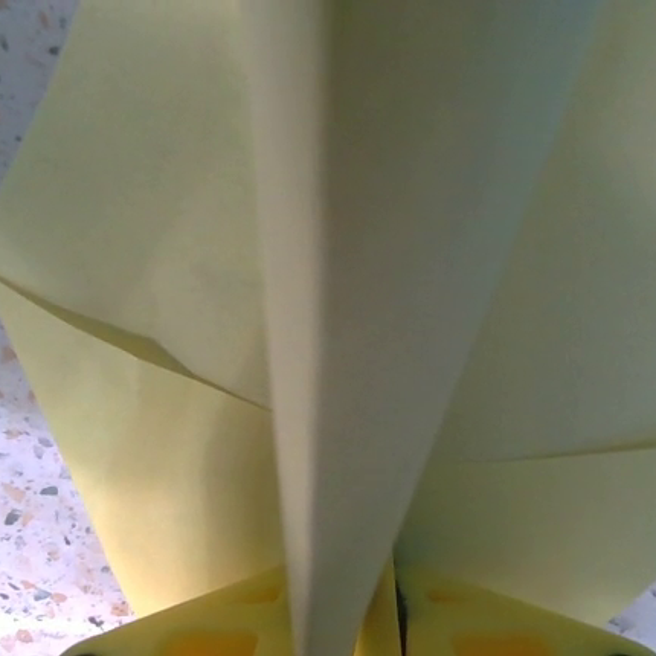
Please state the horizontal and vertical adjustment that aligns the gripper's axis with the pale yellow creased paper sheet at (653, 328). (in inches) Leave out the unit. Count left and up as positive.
(-1.6, +1.7)

